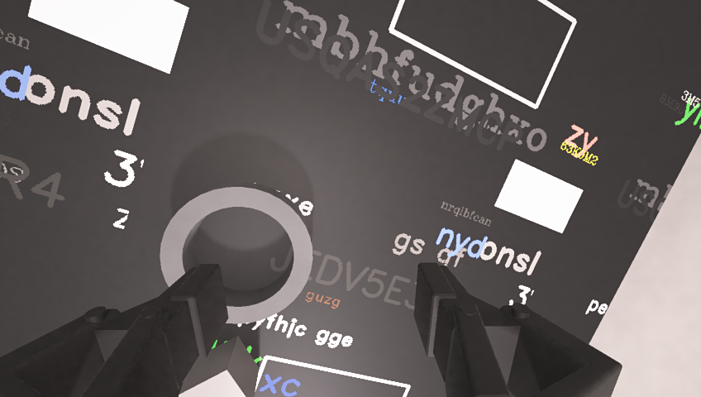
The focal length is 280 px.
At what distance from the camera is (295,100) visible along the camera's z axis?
0.696 feet

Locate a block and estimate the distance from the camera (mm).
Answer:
[222,373], 203 mm

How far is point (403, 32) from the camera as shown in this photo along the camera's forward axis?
0.217m

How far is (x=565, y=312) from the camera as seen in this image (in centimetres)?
29.8

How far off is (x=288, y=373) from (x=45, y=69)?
287mm

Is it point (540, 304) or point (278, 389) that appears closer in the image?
point (278, 389)

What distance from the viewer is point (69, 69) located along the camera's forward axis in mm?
185

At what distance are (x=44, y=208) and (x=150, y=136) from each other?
0.088 metres

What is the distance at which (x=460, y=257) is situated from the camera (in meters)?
0.263

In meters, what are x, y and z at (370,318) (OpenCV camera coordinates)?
(0.018, 0.109, 0.258)

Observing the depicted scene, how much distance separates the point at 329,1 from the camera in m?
0.204

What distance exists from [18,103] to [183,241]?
5.36 inches

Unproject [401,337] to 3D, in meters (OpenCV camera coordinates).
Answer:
(0.048, 0.132, 0.268)

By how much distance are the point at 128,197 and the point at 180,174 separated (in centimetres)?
3.9

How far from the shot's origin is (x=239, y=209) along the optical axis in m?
0.220

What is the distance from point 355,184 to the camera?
9.15 inches

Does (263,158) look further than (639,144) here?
No

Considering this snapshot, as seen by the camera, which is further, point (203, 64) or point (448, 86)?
point (448, 86)
